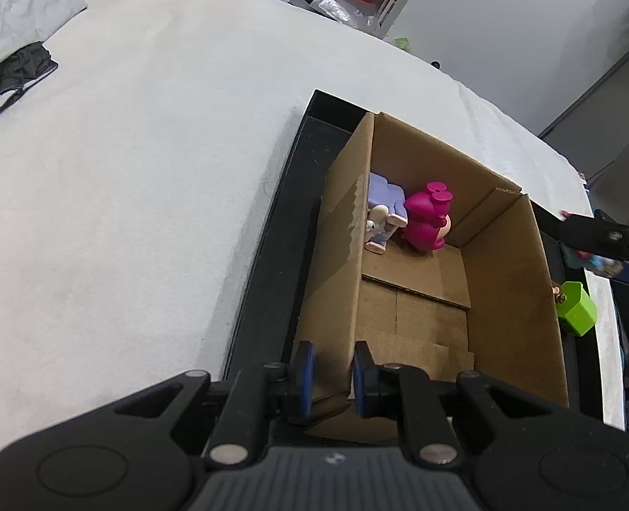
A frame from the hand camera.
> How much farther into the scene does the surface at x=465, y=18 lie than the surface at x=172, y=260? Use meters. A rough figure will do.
0.87 m
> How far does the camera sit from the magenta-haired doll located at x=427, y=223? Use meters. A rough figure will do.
0.27 m
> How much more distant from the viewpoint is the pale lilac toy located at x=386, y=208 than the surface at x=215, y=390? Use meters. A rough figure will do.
0.17 m
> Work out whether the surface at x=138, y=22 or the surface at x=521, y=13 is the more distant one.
the surface at x=521, y=13
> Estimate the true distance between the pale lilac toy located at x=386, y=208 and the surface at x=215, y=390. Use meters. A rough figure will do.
0.20 m
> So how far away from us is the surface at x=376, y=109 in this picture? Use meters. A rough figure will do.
0.41 m
